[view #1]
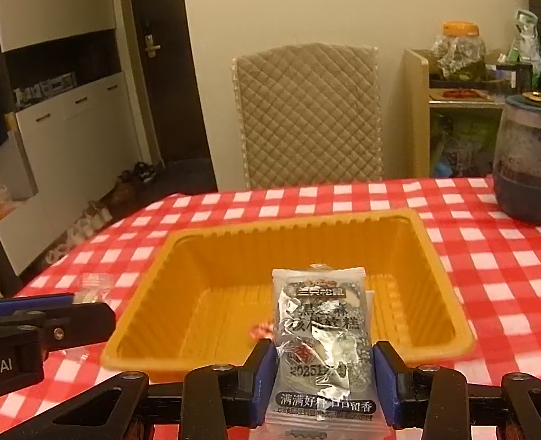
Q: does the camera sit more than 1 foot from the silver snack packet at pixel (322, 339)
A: no
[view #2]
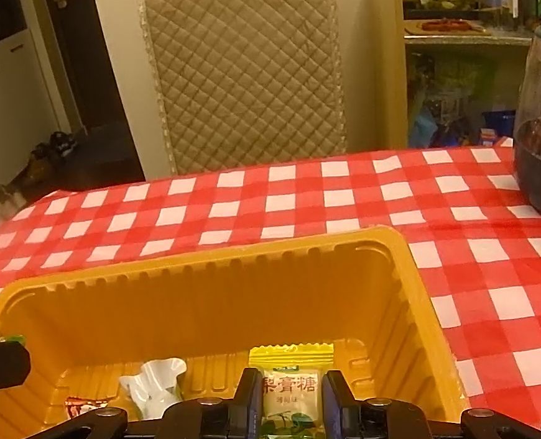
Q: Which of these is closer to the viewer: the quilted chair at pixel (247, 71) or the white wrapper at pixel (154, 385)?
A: white wrapper
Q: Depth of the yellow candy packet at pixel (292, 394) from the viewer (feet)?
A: 0.4
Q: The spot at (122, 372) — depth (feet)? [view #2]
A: 1.0
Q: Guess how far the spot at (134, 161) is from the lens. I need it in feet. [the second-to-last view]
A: 10.4
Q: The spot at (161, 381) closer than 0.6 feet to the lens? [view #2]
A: no
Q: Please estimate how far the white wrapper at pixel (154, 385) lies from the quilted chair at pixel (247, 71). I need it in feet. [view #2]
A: 2.9
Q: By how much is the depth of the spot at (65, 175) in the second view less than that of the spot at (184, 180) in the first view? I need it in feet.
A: 1.6
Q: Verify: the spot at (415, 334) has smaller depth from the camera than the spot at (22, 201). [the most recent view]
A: yes
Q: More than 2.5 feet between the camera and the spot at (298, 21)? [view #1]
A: yes
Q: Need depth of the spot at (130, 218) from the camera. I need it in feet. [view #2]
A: 1.5
